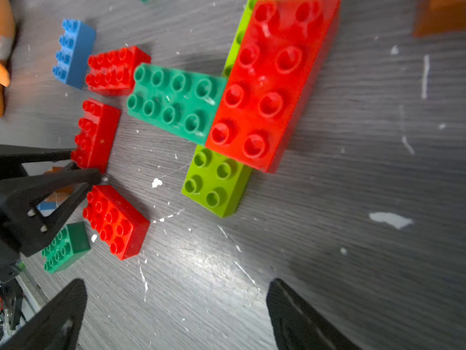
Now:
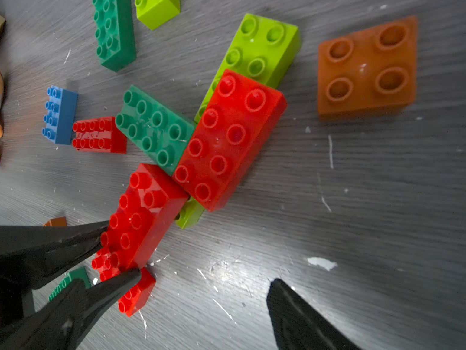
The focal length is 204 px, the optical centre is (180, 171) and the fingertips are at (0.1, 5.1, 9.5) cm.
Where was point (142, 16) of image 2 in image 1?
out of view
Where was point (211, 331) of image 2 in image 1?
[226, 298]
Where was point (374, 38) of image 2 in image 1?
out of view
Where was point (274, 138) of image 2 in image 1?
[342, 65]
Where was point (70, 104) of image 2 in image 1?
[87, 40]
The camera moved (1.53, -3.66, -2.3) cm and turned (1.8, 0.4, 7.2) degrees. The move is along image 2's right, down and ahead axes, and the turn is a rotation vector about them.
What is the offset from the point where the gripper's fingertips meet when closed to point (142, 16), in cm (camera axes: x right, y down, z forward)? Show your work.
In image 1: out of view, so can't triangulate
Depth ≈ 16.9 cm
Right of the camera ≈ -3.1 cm
Down from the camera ≈ -12.1 cm
From the fingertips = (right, down, depth) − fingertips = (-3.1, -12.1, 16.9) − (0.1, 5.1, 9.5) = (-3.2, -17.2, 7.4) cm
Between the fingers? no
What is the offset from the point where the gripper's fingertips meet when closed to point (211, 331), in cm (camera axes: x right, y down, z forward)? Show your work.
In image 1: (226, 298)
Lens distortion: small
Without the rotation = (226, 298) rotated by (-1.8, -0.4, -7.2) degrees = (242, 300)
Parallax in x = 242 − 211 = 31 px
Pixels from centre = 242 − 180 = 62 px
Depth = (focal length × move right − pixels from centre × move ahead) / parallax = (204 × 1.53 − 62 × (-2.3)) / 31 = (312.12 − (-142.6)) / 31 = 454.72 / 31 = 14.7 cm
Right of the camera ≈ 2.3 cm
Down from the camera ≈ 10.8 cm
From the fingertips = (right, down, depth) − fingertips = (2.3, 10.8, 14.7) − (0.1, 5.1, 9.5) = (2.2, 5.7, 5.2) cm
Between the fingers? no
